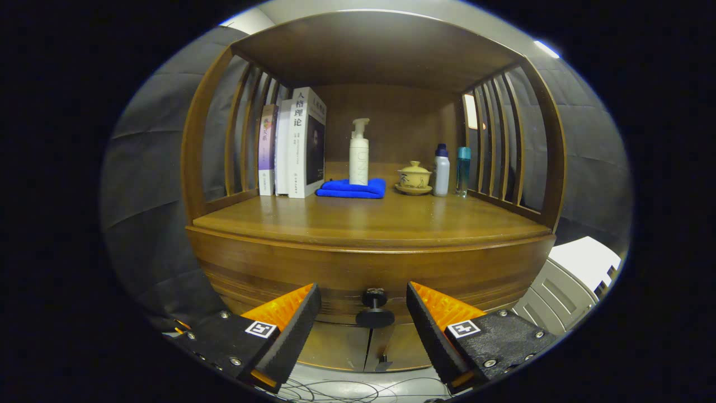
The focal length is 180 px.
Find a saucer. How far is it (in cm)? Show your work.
Location: (414, 191)
Opposite edges: (396, 188), (430, 191)
Apparent size = √((430 - 396)² + (191 - 188)²) = 34 px
Real size ≈ 7.8 cm
Depth = focal length · real size / apparent size = 180 · 7.8 / 34 = 41.3 cm
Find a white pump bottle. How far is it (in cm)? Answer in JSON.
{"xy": [359, 143], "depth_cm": 37.7}
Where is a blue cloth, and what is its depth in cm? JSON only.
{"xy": [337, 188], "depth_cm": 36.4}
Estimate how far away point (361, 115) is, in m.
0.45
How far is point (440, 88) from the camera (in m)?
0.40
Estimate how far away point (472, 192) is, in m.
0.42
